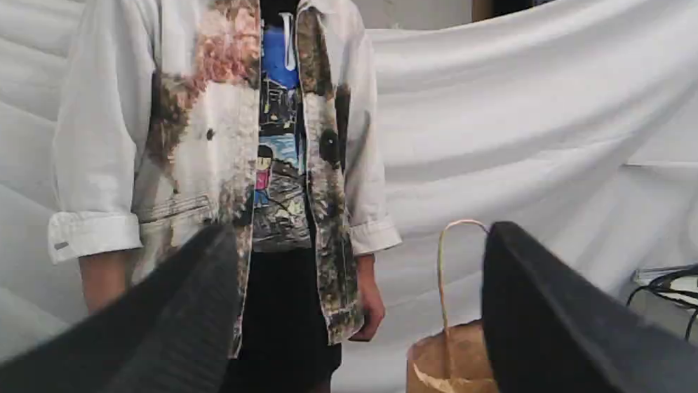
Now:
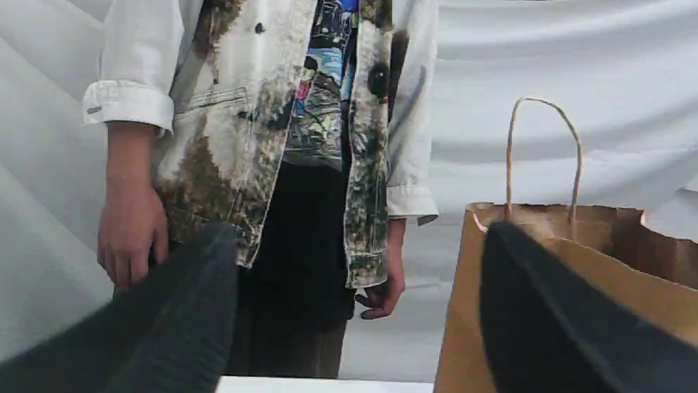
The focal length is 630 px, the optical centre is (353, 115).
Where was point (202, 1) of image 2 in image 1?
[149, 112]
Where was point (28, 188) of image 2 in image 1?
[9, 292]
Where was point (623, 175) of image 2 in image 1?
[569, 168]
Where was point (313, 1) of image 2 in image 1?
[256, 91]
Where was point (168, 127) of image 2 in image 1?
[137, 244]
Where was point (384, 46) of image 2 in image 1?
[330, 114]
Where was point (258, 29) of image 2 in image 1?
[209, 135]
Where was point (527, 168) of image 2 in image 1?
[482, 177]
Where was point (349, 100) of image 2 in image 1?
[305, 172]
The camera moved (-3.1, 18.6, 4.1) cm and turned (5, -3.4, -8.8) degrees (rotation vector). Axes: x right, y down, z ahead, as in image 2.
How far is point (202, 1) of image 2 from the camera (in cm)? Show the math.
Same point in image 1: (149, 112)
Lens distortion: small
Corrected for the turn = (149, 112) rotated by (-5, 3.4, 8.8) degrees = (188, 139)
Disparity in y = 139 − 1 = 138 px
Pixels from centre = 139 − 115 = 24 px
Depth = (focal length × move down − pixels from centre × move ahead) / disparity = (630 × 18.6 − 24 × 4.1) / 138 = (11718 − 98.4) / 138 = 11619.6 / 138 = 84.2 cm
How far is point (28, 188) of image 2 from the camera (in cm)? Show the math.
Same point in image 1: (9, 292)
Lens distortion: small
Corrected for the turn = (9, 292) rotated by (-5, 3.4, 8.8) degrees = (22, 294)
Disparity in y = 294 − 188 = 106 px
Pixels from centre = 294 − 115 = 179 px
Depth = (focal length × move down − pixels from centre × move ahead) / disparity = (630 × 18.6 − 179 × 4.1) / 106 = (11718 − 733.9) / 106 = 10984.1 / 106 = 103.6 cm
